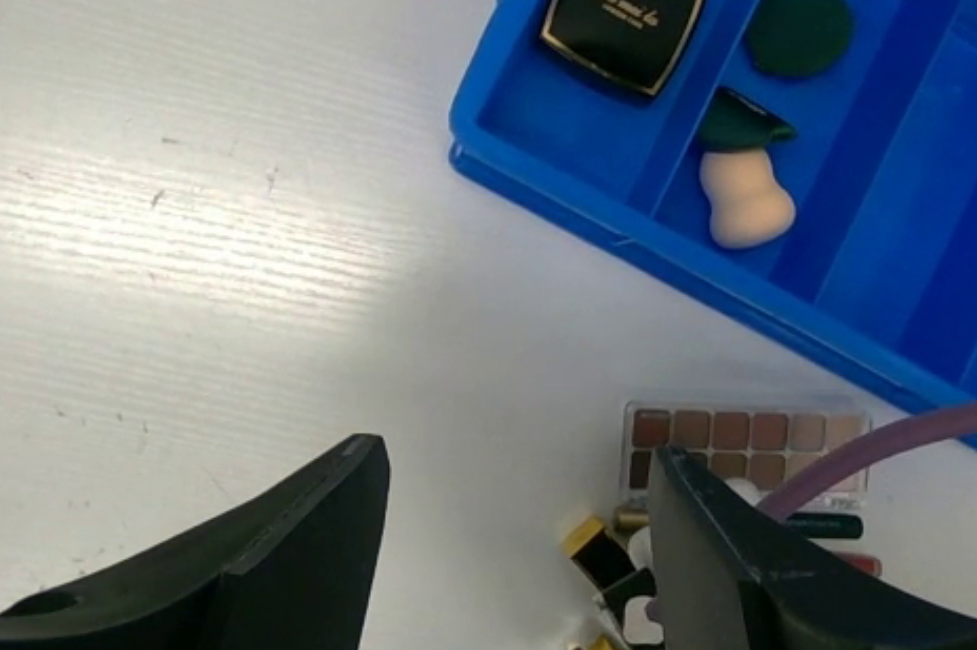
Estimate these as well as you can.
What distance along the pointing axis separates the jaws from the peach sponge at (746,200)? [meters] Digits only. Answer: 0.21
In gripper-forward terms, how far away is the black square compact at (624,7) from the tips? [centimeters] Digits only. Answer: 28
